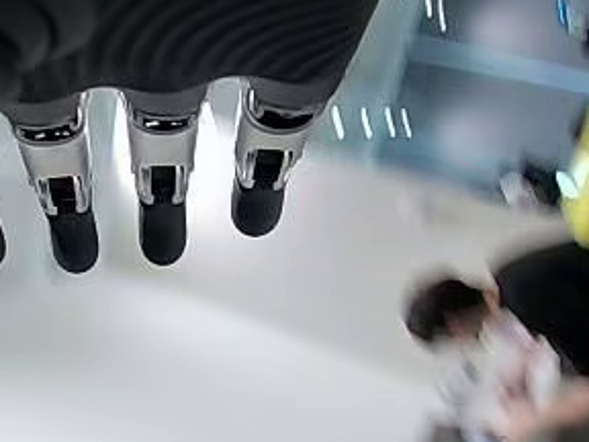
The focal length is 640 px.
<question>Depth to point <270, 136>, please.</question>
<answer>0.151 m</answer>
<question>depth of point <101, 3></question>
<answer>0.073 m</answer>
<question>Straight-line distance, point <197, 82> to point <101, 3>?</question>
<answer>0.026 m</answer>
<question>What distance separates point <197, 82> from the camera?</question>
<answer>0.098 m</answer>
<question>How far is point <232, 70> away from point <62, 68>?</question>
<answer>0.024 m</answer>
